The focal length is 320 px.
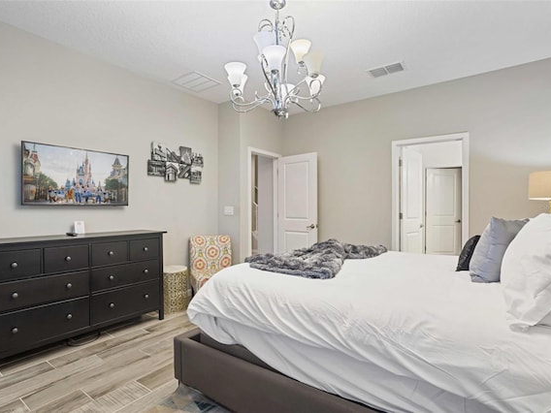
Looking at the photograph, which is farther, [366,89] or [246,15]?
[366,89]

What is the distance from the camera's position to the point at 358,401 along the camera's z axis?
1.43m

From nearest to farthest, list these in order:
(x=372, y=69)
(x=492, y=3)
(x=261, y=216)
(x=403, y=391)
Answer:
(x=403, y=391) → (x=492, y=3) → (x=372, y=69) → (x=261, y=216)

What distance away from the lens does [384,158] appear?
433 cm

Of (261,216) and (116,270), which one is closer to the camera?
(116,270)

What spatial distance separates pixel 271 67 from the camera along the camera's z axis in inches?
80.7

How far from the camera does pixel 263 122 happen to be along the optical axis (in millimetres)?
4824

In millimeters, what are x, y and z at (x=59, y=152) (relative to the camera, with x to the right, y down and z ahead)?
(-1991, -497, 2902)

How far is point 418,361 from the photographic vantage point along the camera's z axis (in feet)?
4.16

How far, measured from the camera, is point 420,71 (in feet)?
11.7

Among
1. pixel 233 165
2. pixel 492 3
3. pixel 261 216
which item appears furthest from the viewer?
pixel 261 216

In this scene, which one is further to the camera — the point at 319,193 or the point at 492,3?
the point at 319,193

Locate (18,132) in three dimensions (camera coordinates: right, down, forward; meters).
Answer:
(-2.21, -0.64, 2.70)

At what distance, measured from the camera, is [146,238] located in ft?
10.8

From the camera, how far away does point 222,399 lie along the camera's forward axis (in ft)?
5.94

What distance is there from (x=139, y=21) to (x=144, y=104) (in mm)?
1248

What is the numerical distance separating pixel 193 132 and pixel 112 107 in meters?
1.11

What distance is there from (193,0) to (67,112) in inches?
66.3

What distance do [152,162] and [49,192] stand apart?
117 centimetres

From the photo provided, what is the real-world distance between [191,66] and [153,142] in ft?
3.30

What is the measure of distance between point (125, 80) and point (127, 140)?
0.65 m

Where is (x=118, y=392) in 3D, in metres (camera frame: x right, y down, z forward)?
(-1.03, 1.22, 2.09)

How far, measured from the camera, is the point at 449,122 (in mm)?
3873
